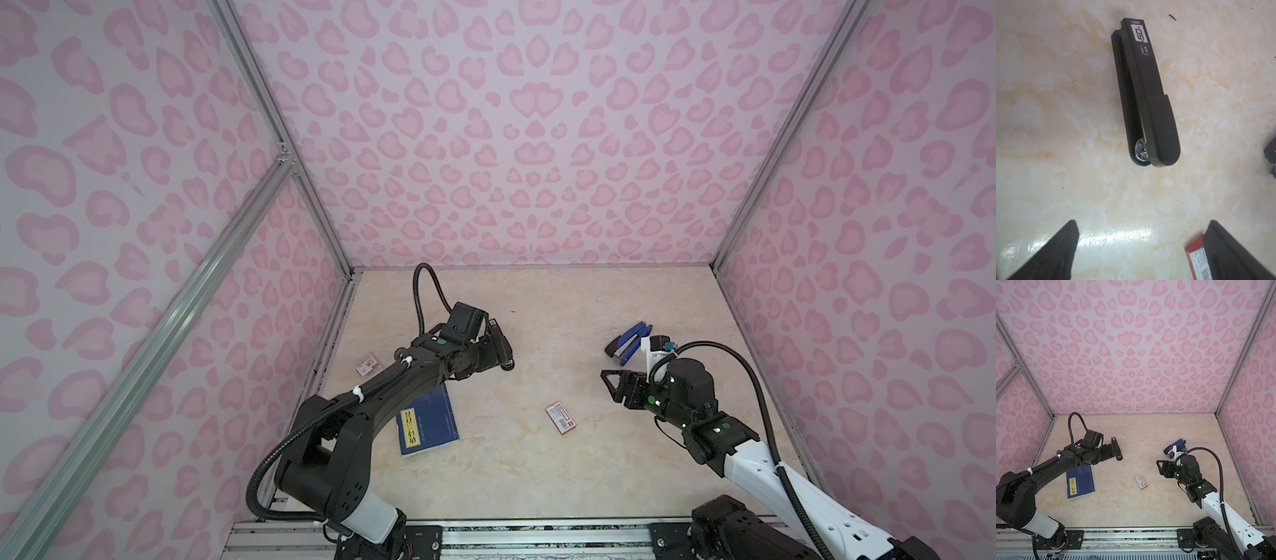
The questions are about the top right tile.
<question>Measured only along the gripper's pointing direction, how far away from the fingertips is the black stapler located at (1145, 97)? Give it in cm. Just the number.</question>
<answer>9.0</answer>
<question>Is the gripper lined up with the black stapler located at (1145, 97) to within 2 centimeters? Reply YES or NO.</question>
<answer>NO</answer>
